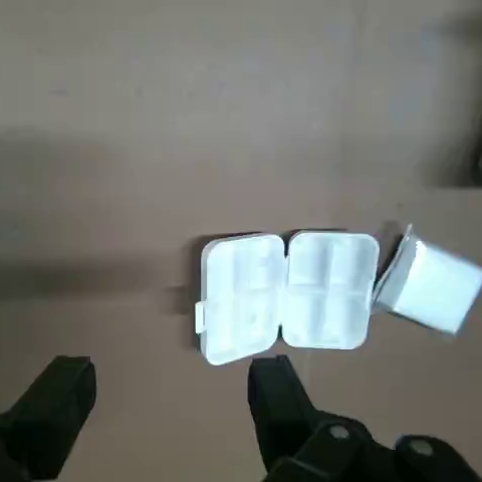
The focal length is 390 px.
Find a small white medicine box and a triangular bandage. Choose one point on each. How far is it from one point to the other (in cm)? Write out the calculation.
Small white medicine box: pixel (331, 291), depth: about 35.1 cm
Triangular bandage: pixel (442, 285), depth: about 37.2 cm
Difference across the image: about 11.5 cm
Depth difference = 37.2 - 35.1 = 2.1 cm
Straight-line distance = sqrt(difference across the image^2 + depth difference^2) = sqrt(11.5^2 + 2.1^2) = 11.7 cm
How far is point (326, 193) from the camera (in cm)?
34.0
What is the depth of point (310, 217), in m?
0.344
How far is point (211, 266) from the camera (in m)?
0.315
